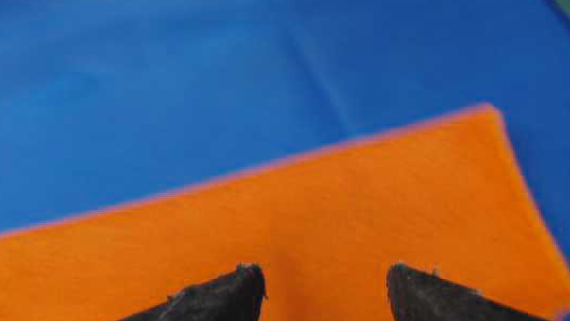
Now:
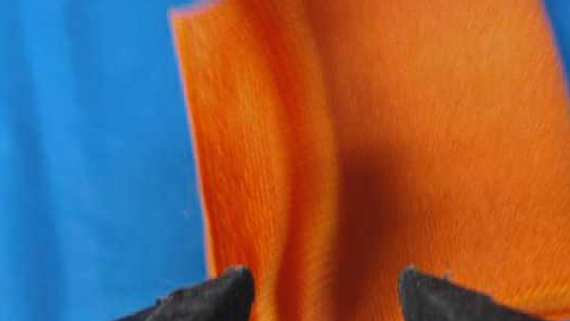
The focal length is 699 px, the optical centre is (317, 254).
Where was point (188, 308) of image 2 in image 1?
on the gripper
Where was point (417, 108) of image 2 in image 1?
[171, 281]
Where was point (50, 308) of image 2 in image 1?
out of view
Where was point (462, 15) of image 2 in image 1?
[200, 214]
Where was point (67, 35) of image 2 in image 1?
out of view
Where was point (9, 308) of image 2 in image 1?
out of view
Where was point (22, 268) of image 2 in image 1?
out of view
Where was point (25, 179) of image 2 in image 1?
out of view
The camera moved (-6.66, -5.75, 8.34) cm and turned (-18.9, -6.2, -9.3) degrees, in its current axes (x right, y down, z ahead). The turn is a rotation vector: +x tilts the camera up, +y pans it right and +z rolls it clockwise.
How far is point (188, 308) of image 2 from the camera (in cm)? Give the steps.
Match in image 1: it moves with the camera, so can't triangulate
Depth: about 11.5 cm
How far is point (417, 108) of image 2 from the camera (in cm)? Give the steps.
Match in image 1: (171, 281)
Lens distortion: small
Corrected for the turn = (171, 281) rotated by (18.9, 6.2, 9.3) degrees = (261, 28)
Disparity in x = 261 - 417 = -156 px
Pixels from centre = 261 - 317 = -56 px
Depth = (focal length * move right - pixels from centre * move ahead) / disparity = (699 * (-6.66) - (-56) * 8.34) / (-156) = (-4655.34 - (-467.04)) / (-156) = -4188.3 / (-156) = 26.8 cm
